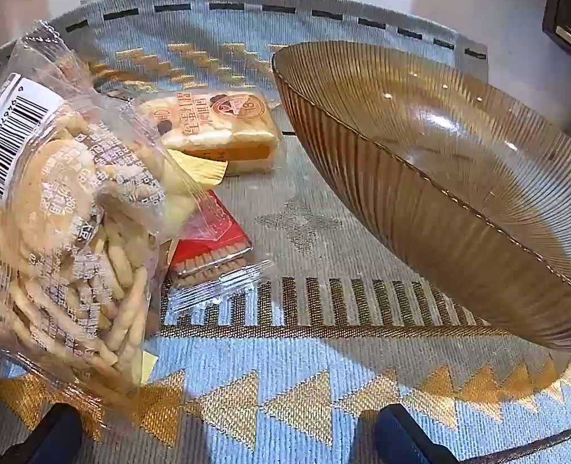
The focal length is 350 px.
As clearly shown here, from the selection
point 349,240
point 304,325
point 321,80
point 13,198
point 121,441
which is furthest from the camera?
point 321,80

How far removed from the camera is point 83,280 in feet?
0.233

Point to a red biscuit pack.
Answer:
(216,243)

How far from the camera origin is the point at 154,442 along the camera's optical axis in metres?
0.091

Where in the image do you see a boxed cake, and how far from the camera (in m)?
(216, 131), 0.181 m

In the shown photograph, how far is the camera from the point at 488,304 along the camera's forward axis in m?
0.094

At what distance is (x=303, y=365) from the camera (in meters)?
0.120

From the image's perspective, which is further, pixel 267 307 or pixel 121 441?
pixel 267 307

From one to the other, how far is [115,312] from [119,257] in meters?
0.015

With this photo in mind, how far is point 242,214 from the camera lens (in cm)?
18.2

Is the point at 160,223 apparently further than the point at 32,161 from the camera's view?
Yes

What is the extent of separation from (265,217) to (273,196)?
0.019 metres

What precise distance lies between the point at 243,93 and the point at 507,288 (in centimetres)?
17.5

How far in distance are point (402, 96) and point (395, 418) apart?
24.9 centimetres

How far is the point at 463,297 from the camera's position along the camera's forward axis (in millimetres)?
102

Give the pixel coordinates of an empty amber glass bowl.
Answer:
[474,192]

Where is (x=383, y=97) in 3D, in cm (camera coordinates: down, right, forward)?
(-10.8, 7.9, 25.3)

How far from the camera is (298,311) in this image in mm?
138

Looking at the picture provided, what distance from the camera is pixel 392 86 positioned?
10.15 inches

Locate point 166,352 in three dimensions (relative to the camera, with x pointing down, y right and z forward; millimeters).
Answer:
(44, -43, 116)
